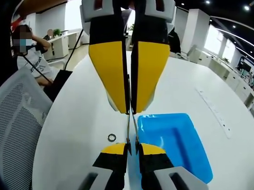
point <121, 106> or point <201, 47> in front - point <121, 106>
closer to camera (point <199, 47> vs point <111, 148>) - point <111, 148>
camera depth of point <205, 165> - 10.4 cm
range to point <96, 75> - 40.0 cm
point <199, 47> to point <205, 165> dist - 464.6 cm
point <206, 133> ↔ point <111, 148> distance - 28.6 cm
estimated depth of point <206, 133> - 21.2 cm
